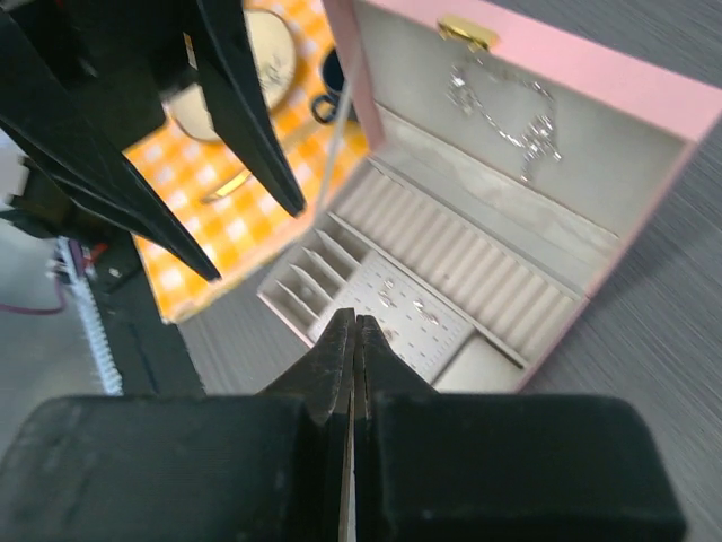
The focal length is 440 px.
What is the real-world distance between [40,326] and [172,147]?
31.8cm

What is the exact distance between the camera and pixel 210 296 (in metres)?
0.526

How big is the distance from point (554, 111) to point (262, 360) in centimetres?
37.9

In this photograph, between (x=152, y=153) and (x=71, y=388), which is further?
(x=152, y=153)

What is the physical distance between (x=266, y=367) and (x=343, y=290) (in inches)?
6.11

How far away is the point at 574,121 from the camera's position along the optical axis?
0.226m

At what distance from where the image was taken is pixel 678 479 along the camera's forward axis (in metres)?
0.337

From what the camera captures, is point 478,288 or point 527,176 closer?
point 527,176

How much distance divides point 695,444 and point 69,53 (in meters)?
0.459

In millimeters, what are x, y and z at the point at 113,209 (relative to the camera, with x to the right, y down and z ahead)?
(-104, -25, 183)

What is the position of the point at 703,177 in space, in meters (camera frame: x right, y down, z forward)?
(0.299, -0.081, 0.383)

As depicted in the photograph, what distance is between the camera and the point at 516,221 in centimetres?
34.5

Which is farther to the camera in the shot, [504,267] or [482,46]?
[504,267]

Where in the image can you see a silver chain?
(502,102)

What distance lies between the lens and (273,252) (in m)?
0.511

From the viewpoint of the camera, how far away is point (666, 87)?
7.01 inches

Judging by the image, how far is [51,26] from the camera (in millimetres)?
148

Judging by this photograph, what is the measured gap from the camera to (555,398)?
0.035m
